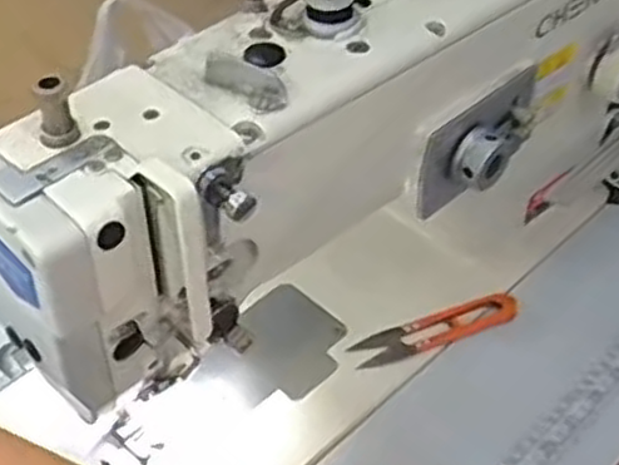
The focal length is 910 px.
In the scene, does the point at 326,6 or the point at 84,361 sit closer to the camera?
the point at 84,361

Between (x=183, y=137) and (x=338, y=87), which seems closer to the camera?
(x=183, y=137)

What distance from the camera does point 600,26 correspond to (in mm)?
599

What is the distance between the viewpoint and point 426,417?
1.869ft

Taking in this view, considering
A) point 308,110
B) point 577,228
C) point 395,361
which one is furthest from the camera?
point 577,228

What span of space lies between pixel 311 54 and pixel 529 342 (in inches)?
10.69

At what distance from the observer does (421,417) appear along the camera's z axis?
1.871ft

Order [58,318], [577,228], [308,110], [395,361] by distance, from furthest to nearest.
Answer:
[577,228], [395,361], [308,110], [58,318]

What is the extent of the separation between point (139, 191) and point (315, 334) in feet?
0.84

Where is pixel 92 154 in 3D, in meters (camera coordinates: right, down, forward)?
(-0.096, -0.034, 0.396)

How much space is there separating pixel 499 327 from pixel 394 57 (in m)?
0.23

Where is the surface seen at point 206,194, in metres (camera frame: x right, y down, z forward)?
(-0.046, -0.017, 0.398)

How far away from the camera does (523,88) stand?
0.56 meters

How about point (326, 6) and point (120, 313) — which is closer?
point (120, 313)

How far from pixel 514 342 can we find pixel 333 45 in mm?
258

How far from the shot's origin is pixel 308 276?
67.2 centimetres

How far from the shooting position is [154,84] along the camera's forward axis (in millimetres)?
434

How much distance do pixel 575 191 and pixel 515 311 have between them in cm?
11.2

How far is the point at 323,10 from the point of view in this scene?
0.46 metres

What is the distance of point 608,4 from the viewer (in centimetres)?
58.5

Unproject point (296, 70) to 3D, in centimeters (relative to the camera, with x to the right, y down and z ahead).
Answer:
(-0.7, -8.0, 44.5)

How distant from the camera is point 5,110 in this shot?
212.8 cm
